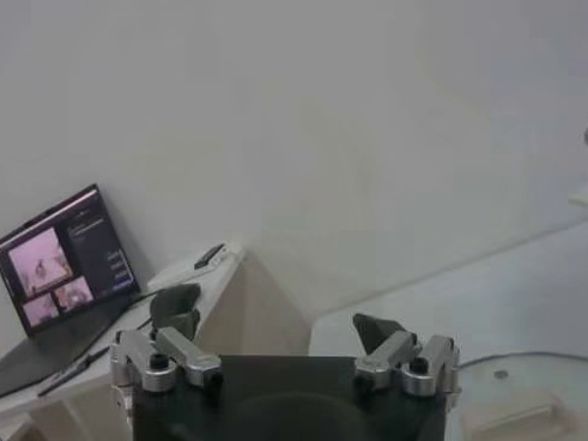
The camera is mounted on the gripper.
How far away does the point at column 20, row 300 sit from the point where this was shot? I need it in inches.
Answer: About 34.6 inches.
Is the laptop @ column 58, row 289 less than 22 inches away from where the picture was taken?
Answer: No.
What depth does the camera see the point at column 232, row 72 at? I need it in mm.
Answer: About 698 millimeters.
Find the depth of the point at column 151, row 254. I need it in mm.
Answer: About 830 millimeters.
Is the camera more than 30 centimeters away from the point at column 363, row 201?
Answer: Yes.
